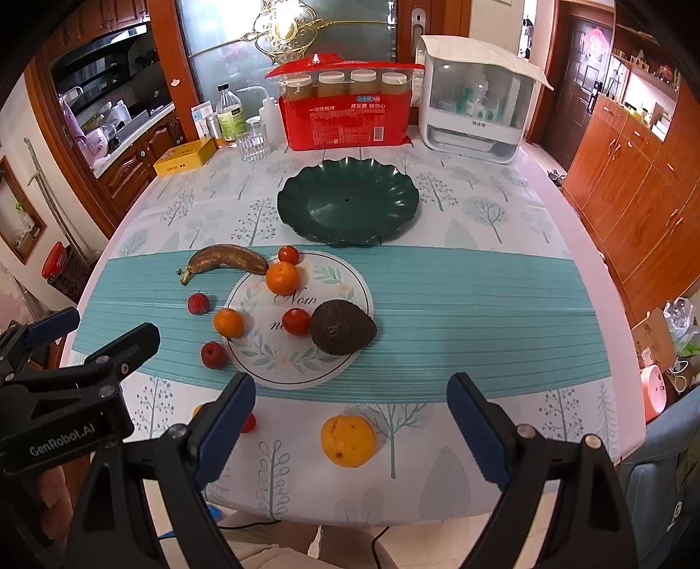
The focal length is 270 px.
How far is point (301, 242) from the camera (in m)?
0.407
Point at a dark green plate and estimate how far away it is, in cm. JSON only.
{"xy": [348, 200], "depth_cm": 44.3}
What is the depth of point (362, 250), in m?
0.392
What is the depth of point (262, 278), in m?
0.374
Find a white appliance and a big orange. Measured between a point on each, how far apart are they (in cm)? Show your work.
White appliance: at (477, 87), depth ≈ 40.1 cm
Big orange: at (283, 277), depth ≈ 33.3 cm
Difference across the image ≈ 57.6 cm
Depth difference = 40.1 - 33.3 = 6.8 cm
Distance = √(difference across the image² + depth difference²) = √(57.6² + 6.8²) = 58.0 cm
